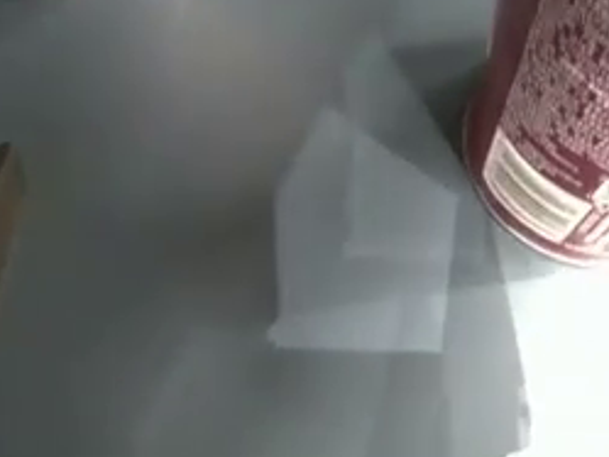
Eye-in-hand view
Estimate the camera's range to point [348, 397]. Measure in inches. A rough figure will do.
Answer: 8
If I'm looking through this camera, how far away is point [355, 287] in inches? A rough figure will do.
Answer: 8
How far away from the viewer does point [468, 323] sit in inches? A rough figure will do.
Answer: 8
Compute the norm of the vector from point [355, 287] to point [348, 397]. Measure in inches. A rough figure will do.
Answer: 1
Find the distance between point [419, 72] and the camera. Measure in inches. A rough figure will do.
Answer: 9
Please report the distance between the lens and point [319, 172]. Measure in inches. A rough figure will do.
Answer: 8
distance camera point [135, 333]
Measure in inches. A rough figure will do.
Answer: 8
